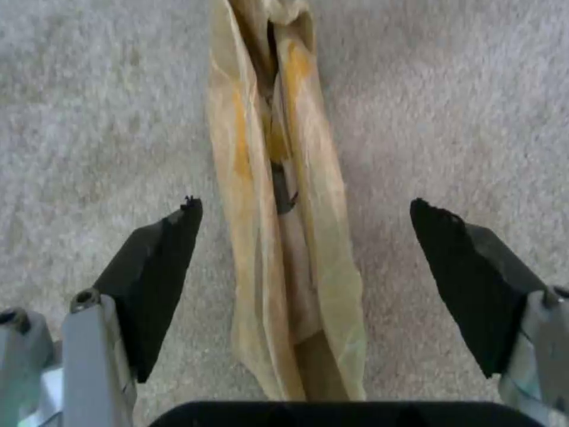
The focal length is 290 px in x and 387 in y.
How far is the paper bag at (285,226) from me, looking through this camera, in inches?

The depth is 5.8 inches.

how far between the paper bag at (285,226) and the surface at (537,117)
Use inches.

The distance is about 6.9 inches.

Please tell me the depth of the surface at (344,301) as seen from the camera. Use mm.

Roughly 122 millimetres from the viewpoint.

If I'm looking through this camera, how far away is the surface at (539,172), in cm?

Maybe 18.4 centimetres.

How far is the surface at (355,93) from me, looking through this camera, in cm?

The depth is 19.2 centimetres.

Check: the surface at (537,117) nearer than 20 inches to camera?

Yes

